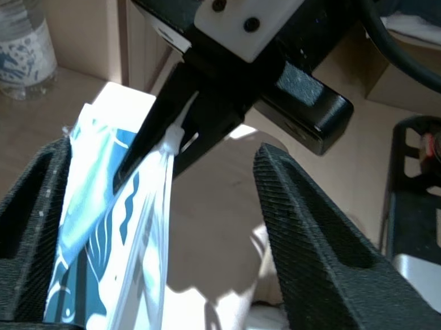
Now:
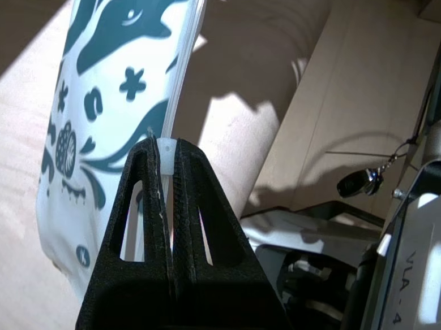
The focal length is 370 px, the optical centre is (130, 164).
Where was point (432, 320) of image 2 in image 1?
out of view
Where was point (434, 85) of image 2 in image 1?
[389, 217]
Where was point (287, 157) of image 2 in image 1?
hidden
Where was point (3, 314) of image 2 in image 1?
out of view
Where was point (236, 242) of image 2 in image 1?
on the gripper
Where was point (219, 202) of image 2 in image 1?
on the gripper
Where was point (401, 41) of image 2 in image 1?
[355, 122]
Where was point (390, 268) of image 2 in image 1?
out of view
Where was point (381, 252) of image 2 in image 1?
out of view
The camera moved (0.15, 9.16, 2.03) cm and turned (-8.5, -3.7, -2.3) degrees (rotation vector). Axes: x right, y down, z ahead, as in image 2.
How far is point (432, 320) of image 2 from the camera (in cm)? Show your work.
Match in image 1: out of view, so can't triangulate
Estimated depth: about 25.1 cm
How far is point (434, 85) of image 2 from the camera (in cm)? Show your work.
Match in image 1: (389, 217)
Lens distortion: too large to triangulate
Estimated depth: about 36.5 cm
